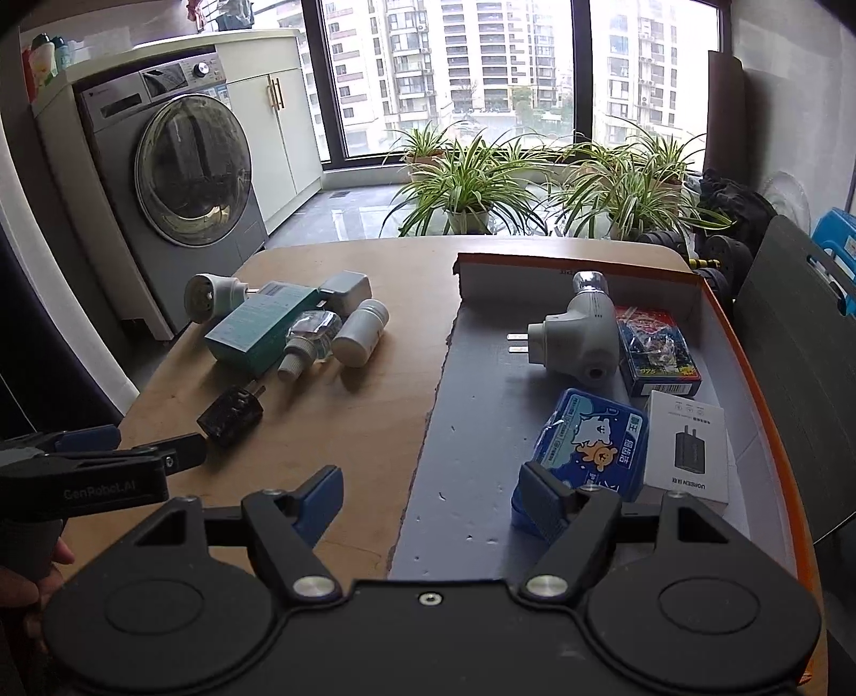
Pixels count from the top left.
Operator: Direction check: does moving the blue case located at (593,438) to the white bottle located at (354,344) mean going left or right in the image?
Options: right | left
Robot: left
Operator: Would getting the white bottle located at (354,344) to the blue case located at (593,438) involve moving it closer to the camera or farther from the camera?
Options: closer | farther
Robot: closer
